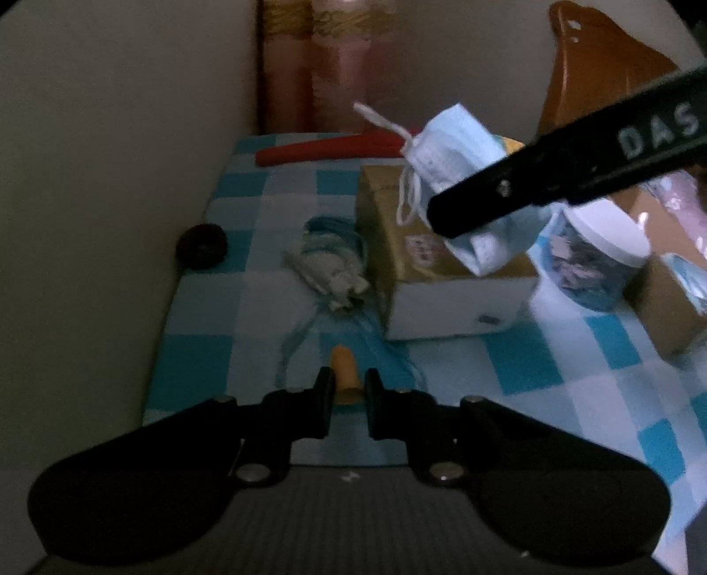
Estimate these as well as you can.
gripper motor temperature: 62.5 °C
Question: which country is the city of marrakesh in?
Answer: morocco

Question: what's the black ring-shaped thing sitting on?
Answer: the checked tablecloth

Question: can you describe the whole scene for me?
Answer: a black two-jaw gripper is reaching over a table with a blue and white checked cloth. on the table there's a gold and white box, a tub with a white lid, a long red object, a black ring and a bundled-up whitish item, with a light blue face mask near a black bar marked "DAS". a wooden chair back and a curtain are visible behind it.

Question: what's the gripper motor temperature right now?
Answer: 62.5 °C

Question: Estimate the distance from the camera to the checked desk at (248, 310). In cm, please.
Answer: Approximately 21.4 cm

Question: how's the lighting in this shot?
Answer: pretty dim

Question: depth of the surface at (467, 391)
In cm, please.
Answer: Approximately 18.3 cm

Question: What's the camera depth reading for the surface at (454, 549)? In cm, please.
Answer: Approximately 3.7 cm

